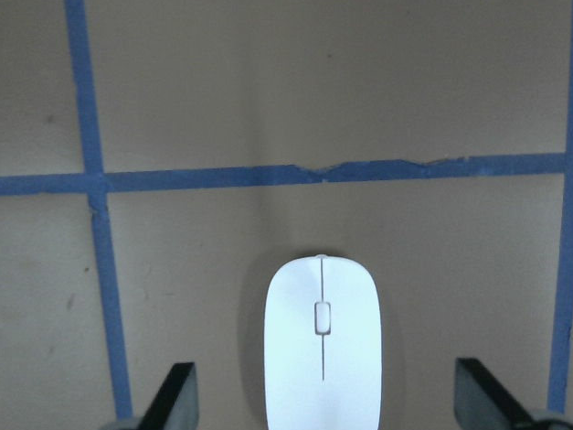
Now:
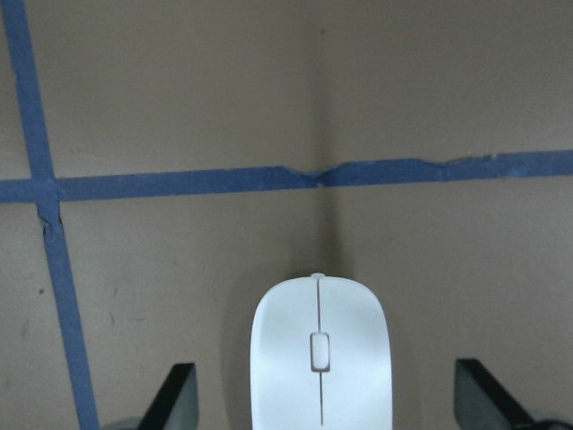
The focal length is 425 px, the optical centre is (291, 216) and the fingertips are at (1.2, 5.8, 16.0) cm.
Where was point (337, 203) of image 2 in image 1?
[338, 197]
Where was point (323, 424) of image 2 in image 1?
[324, 379]
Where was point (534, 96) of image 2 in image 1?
[498, 110]
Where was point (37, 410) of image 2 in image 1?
[77, 374]
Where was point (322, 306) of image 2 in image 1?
[324, 280]
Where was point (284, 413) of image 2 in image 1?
[292, 370]
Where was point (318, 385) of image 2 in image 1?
[321, 346]
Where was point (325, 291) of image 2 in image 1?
[328, 268]
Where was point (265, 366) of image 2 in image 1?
[275, 331]
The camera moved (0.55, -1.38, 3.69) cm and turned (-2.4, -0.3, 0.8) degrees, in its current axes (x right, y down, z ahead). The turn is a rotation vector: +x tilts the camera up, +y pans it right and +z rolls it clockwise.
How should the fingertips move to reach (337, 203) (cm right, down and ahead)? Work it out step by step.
Match in image 1: (338, 197)
Lens distortion: small
Without the rotation = (338, 197) rotated by (2.4, 0.3, -0.8) degrees = (340, 178)
Disparity in y = 178 − 203 = -25 px
Pixels from centre = 178 − 216 = -38 px
Depth = (focal length × move down − pixels from centre × move ahead) / disparity = (425 × (-1.38) − (-38) × 3.69) / (-25) = (-586.5 − (-140.22)) / (-25) = -446.28 / (-25) = 17.9 cm
Right of the camera = (x − centre x) × depth / focal length = (337 − 291) × 17.9 / 425 = 1.9 cm
Down from the camera = (y − centre y) × depth / focal length = (203 − 216) × 17.9 / 425 = -0.5 cm
Offset = (right, down, depth) − fingertips = (1.9, -0.5, 17.9) − (1.2, 5.8, 16.0) = (0.7, -6.3, 1.9) cm
Between the fingers? no
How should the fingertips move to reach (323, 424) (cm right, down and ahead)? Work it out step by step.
Match in image 1: (324, 379)
Lens distortion: small
Without the rotation = (324, 379) rotated by (2.4, 0.3, -0.8) degrees = (328, 358)
Disparity in y = 358 − 424 = -66 px
Pixels from centre = 358 − 216 = 142 px
Depth = (focal length × move down − pixels from centre × move ahead) / disparity = (425 × (-1.38) − 142 × 3.69) / (-66) = (-586.5 − 523.98) / (-66) = -1110.48 / (-66) = 16.8 cm
Right of the camera = (x − centre x) × depth / focal length = (323 − 291) × 16.8 / 425 = 1.3 cm
Down from the camera = (y − centre y) × depth / focal length = (424 − 216) × 16.8 / 425 = 8.2 cm
Offset = (right, down, depth) − fingertips = (1.3, 8.2, 16.8) − (1.2, 5.8, 16.0) = (0.1, 2.4, 0.8) cm
Between the fingers? no
